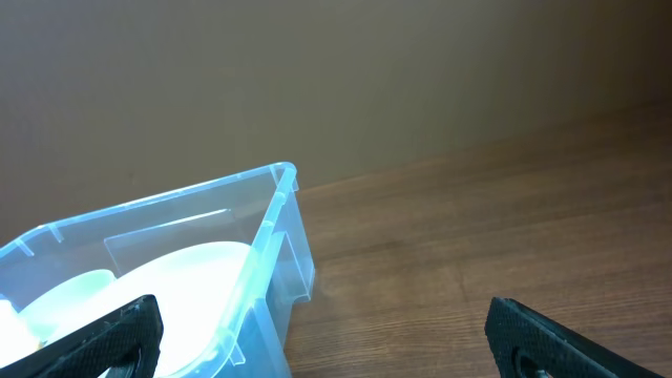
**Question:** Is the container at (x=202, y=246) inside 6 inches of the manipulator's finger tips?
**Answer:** nope

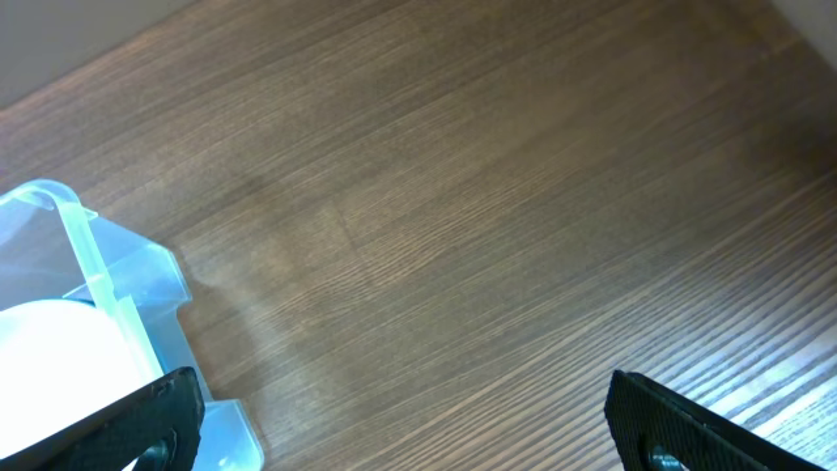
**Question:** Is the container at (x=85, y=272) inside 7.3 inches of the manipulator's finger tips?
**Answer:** nope

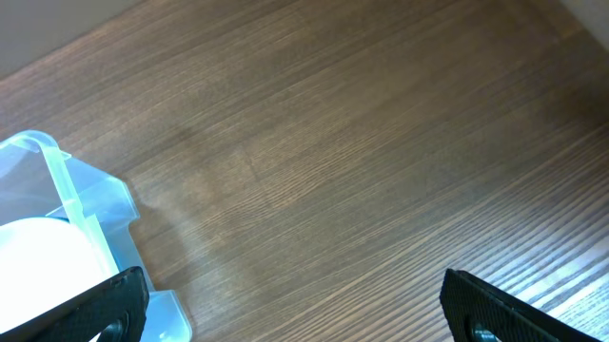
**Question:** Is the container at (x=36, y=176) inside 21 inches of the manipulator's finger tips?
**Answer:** yep

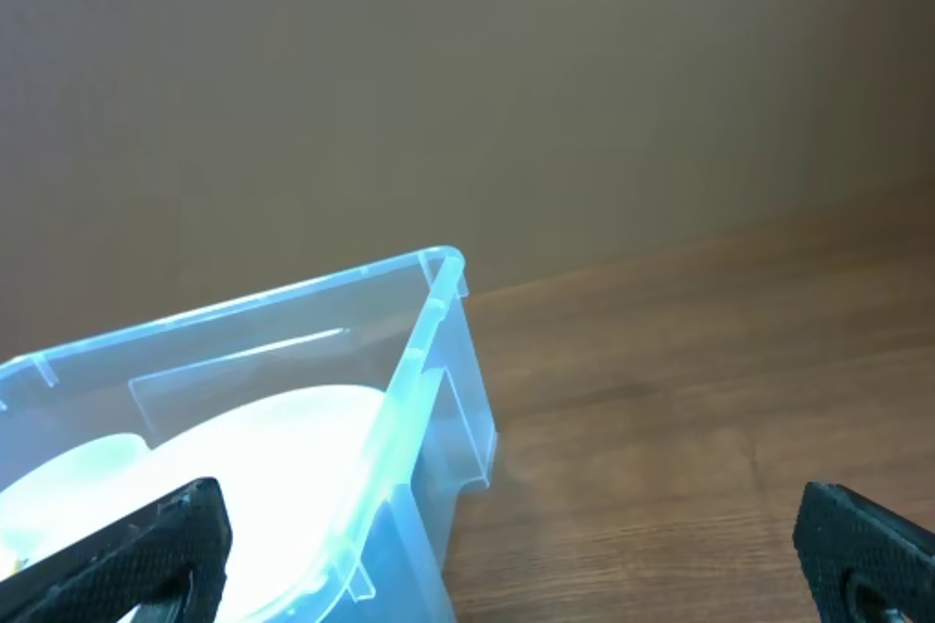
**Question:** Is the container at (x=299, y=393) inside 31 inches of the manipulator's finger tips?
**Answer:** yep

